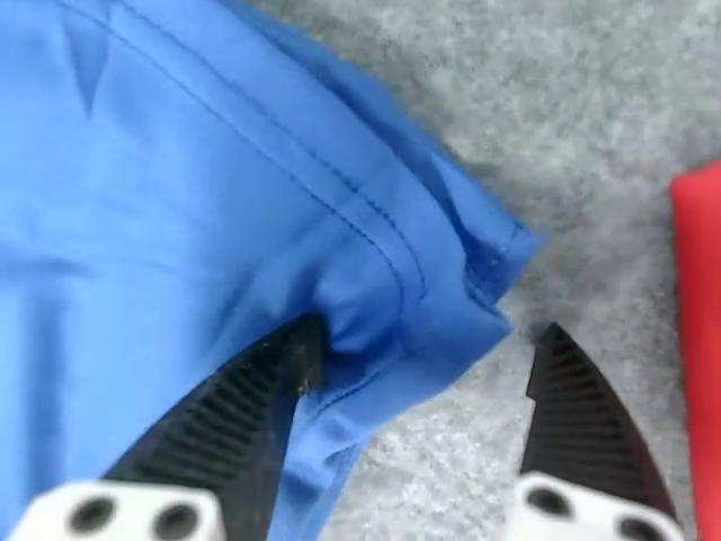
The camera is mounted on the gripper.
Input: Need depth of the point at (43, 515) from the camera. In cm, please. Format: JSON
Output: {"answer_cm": 7.1}
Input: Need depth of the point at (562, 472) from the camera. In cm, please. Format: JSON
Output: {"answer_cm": 8.2}
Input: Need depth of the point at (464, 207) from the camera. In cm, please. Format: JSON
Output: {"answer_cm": 10.9}
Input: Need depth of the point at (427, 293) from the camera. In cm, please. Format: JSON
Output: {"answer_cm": 11.4}
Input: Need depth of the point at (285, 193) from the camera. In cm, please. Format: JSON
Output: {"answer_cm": 11.5}
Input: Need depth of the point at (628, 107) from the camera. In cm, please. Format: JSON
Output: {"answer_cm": 10.3}
